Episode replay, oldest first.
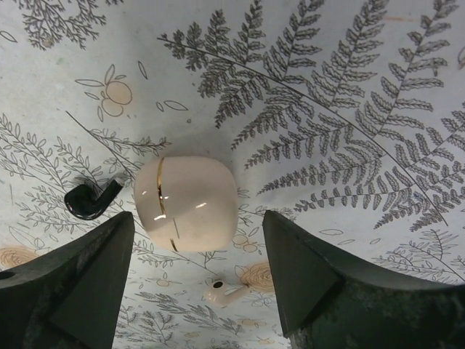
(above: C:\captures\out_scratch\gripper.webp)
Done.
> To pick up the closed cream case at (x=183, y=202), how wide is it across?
About 4.4 centimetres.
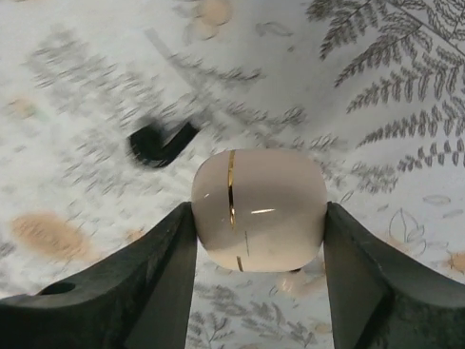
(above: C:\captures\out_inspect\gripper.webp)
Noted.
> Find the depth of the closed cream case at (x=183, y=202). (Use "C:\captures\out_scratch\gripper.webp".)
Roughly 12.4 centimetres from the viewpoint.
